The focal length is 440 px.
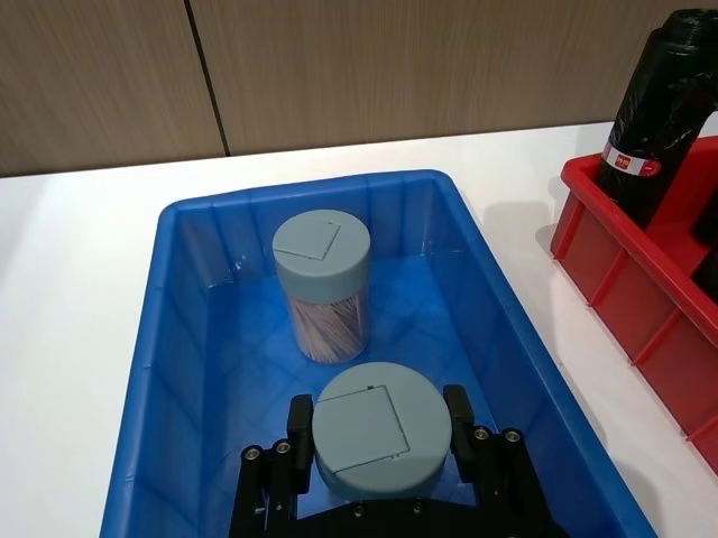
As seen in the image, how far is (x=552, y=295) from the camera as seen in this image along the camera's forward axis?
0.305 meters

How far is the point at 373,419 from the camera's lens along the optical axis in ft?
0.525

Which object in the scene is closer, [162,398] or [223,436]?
[162,398]

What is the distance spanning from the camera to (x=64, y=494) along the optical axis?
216 mm

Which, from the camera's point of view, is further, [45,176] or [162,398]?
[45,176]

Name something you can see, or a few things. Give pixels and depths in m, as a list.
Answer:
- blue box (181, 359): 0.217 m
- cotton swabs (370, 454): 0.153 m

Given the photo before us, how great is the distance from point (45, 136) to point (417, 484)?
1.395 ft

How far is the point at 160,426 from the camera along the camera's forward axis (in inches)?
6.95

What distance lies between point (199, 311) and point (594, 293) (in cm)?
25.2

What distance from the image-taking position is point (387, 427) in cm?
15.8

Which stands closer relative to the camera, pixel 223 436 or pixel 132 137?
pixel 223 436

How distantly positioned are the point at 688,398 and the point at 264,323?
24.0cm

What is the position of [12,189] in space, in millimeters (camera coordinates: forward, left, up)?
(394, 313, 65)

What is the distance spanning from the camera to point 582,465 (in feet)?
0.515

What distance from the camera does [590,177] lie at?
0.286 m

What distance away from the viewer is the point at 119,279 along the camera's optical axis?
0.316m

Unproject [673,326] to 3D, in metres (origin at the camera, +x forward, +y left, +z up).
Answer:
(0.227, -0.162, -0.033)

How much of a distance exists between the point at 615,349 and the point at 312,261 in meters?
0.201
